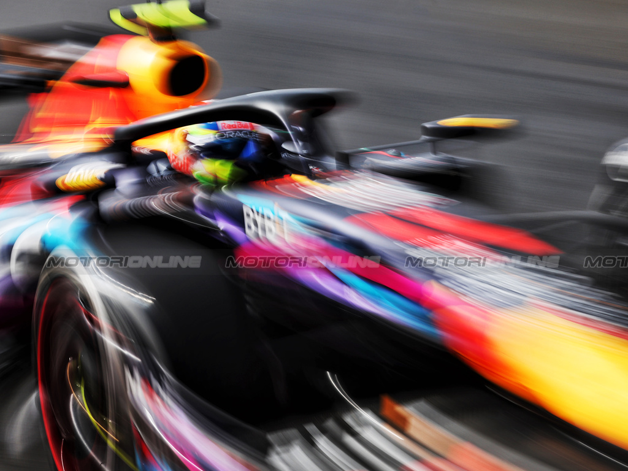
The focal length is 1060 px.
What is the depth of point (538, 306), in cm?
191.4
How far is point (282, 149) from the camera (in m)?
2.612
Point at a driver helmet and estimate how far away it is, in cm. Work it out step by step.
Pixel: (221, 151)
Edge pixels: (167, 153), (275, 148)
Span in the image = √((275 - 167)² + (153 - 148)²) = 108 px
Real span ≈ 26.0 cm
Depth = focal length · real span / span in the image = 1060 · 26.0 / 108 = 255.2 cm
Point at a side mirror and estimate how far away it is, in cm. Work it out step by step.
Pixel: (471, 127)
Edge pixels: (420, 129), (520, 125)
Span in the image = √((520 - 420)² + (129 - 125)²) = 100 px
Real span ≈ 25.6 cm
Depth = focal length · real span / span in the image = 1060 · 25.6 / 100 = 271.4 cm
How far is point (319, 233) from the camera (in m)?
2.124
